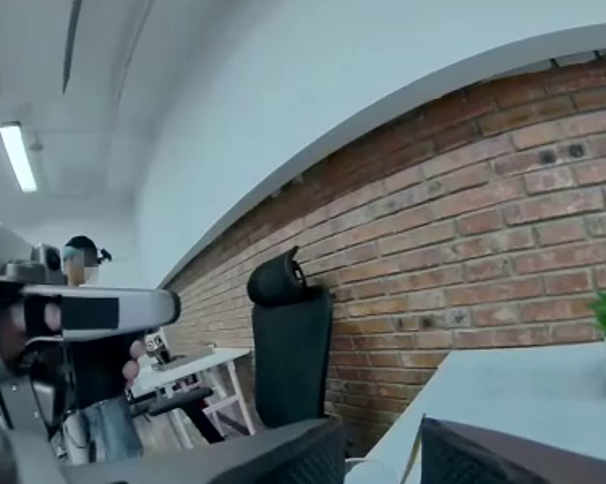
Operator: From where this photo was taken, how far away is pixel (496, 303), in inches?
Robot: Close to 17.4 inches.
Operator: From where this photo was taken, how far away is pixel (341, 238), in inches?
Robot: Close to 32.6 inches.
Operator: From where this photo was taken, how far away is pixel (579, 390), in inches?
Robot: Close to 6.6 inches.
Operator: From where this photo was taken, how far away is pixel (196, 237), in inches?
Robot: Close to 58.9 inches.
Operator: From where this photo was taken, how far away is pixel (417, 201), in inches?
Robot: Close to 24.4 inches.
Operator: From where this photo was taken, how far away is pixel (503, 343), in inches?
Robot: Close to 16.4 inches.
